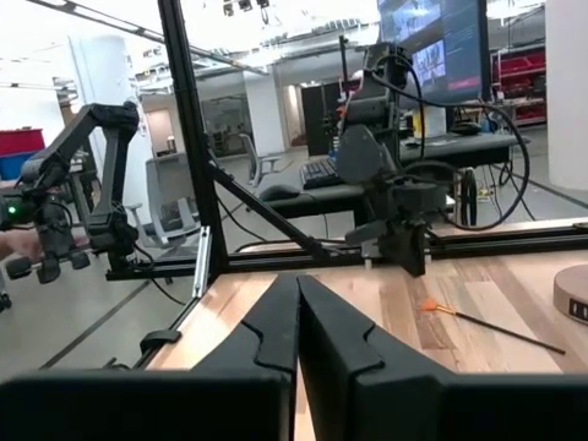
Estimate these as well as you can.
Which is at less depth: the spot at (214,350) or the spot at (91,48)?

the spot at (214,350)

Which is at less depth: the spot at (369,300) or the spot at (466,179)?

the spot at (369,300)

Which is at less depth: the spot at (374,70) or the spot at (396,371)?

the spot at (396,371)

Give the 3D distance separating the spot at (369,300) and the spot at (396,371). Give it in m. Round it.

0.61 meters

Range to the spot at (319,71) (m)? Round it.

5.18 meters

